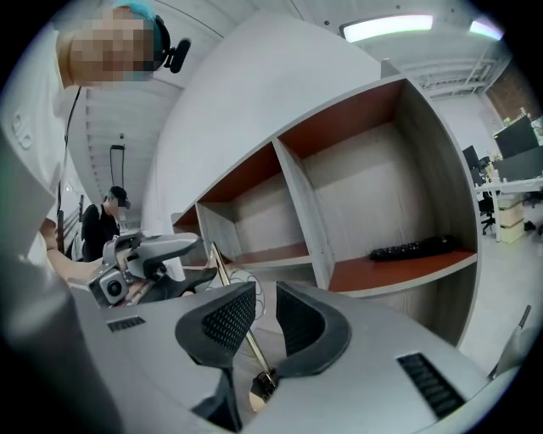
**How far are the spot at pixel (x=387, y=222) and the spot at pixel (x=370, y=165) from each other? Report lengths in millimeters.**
around 128 millimeters

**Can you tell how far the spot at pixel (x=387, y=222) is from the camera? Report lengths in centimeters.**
around 22.0 centimeters

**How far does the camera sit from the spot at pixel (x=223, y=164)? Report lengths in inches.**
around 19.1 inches

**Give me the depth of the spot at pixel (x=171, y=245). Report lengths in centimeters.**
around 12.6 centimeters

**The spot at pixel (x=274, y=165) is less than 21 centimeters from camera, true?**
no

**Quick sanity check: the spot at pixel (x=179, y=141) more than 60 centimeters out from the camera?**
yes

